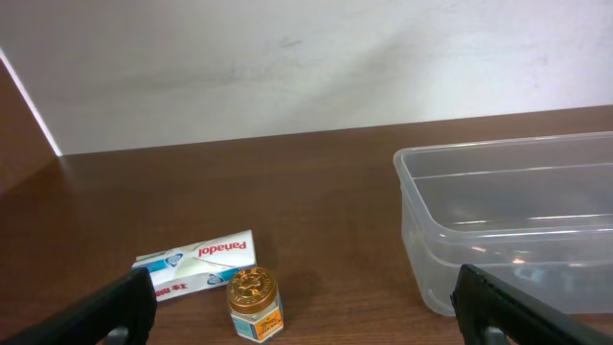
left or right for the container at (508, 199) Right.
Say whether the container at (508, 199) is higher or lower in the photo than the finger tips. In the photo, the container at (508, 199) appears higher than the finger tips.
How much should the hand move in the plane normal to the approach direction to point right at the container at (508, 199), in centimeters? It's 21.1 cm to the right and 9.6 cm down in the gripper's frame.
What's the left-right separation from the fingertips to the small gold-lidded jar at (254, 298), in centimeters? Roughly 4.0 cm to the left.
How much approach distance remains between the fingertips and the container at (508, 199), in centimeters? Still 20.9 cm.
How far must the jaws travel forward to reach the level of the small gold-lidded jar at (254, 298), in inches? About 3.9 in, forward only.
